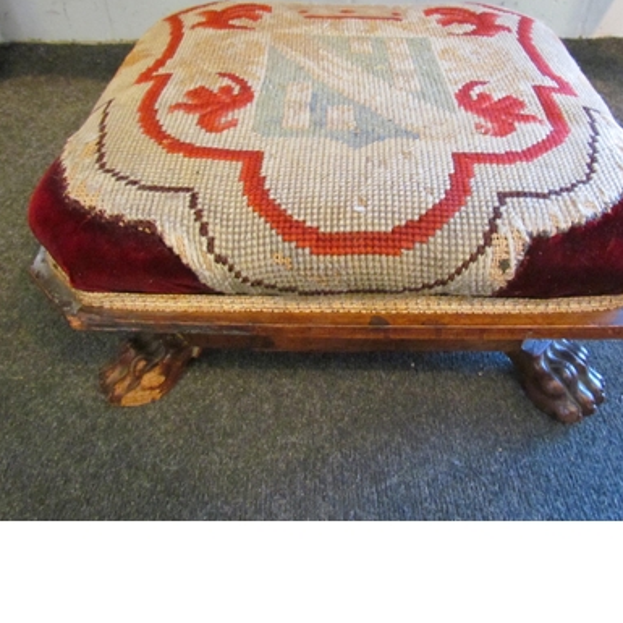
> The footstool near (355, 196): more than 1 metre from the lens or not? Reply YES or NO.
NO
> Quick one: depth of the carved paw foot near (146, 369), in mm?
It's roughly 606 millimetres from the lens.
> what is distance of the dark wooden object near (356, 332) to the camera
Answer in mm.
I'd estimate 548 millimetres.
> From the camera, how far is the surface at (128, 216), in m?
It's 0.517 metres away.
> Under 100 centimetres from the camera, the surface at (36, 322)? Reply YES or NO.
YES
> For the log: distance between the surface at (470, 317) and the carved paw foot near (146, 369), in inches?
Estimated: 8.3 inches.
